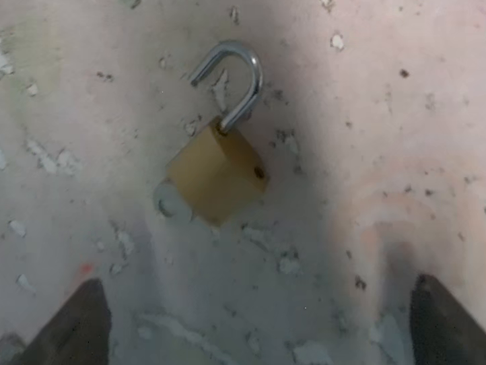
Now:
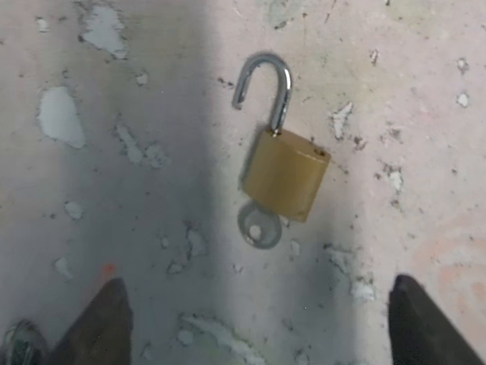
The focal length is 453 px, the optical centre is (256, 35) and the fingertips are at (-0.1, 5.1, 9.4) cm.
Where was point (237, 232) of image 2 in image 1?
[160, 226]
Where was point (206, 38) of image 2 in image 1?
[74, 34]
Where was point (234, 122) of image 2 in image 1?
[125, 115]
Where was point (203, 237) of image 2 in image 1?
[131, 235]
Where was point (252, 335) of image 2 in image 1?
[200, 324]
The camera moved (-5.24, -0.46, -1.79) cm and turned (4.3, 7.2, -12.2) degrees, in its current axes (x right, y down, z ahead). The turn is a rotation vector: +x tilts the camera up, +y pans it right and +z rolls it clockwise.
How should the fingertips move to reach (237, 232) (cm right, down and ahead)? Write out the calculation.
Same point in image 1: (160, 226)
Lens distortion: small
Without the rotation = (160, 226) rotated by (-4.3, -7.2, 12.2) degrees = (49, 243)
Parallax in x = 49 − 237 = -188 px
Pixels from centre = 49 − 256 = -207 px
Depth = (focal length × move right − pixels from centre × move ahead) / parallax = (453 × (-5.24) − (-207) × (-1.79)) / (-188) = (-2373.72 − 370.53) / (-188) = -2744.25 / (-188) = 14.6 cm
Right of the camera ≈ -0.6 cm
Down from the camera ≈ 5.9 cm
Offset = (right, down, depth) − fingertips = (-0.6, 5.9, 14.6) − (-0.1, 5.1, 9.4) = (-0.5, 0.8, 5.2) cm
Between the fingers? no
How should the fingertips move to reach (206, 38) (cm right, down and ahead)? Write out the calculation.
Same point in image 1: (74, 34)
Lens distortion: small
Without the rotation = (74, 34) rotated by (-4.3, -7.2, 12.2) degrees = (6, 22)
Parallax in x = 6 − 206 = -200 px
Pixels from centre = 6 − 256 = -250 px
Depth = (focal length × move right − pixels from centre × move ahead) / parallax = (453 × (-5.24) − (-250) × (-1.79)) / (-200) = (-2373.72 − 447.5) / (-200) = -2821.22 / (-200) = 14.1 cm
Right of the camera = (x − centre x) × depth / focal length = (206 − 256) × 14.1 / 453 = -1.6 cm
Down from the camera = (y − centre y) × depth / focal length = (38 − 35) × 14.1 / 453 = 0.1 cm
Offset = (right, down, depth) − fingertips = (-1.6, 0.1, 14.1) − (-0.1, 5.1, 9.4) = (-1.5, -5.0, 4.7) cm
Between the fingers? no
